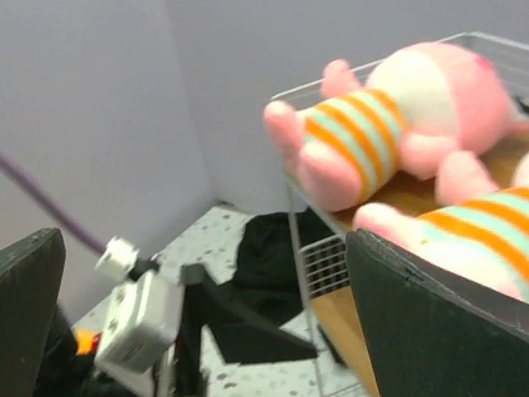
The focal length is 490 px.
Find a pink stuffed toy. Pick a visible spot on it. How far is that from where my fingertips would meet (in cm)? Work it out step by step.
Where the fingertips would meet: pixel (201, 237), depth ≈ 14.9 cm
Pink stuffed toy: pixel (436, 101), depth ≈ 33.7 cm
Forward = object depth − fingertip depth = 33.7 − 14.9 = 18.8 cm
Right of the fingertips ≈ 16.0 cm
Down from the fingertips ≈ -7.1 cm
Distance = √(forward² + right² + down²) = √(18.8² + 16.0² + (-7.1)²) = 25.7 cm
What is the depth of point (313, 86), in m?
0.423
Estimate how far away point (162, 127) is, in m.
1.085
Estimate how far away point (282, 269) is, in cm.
85.5
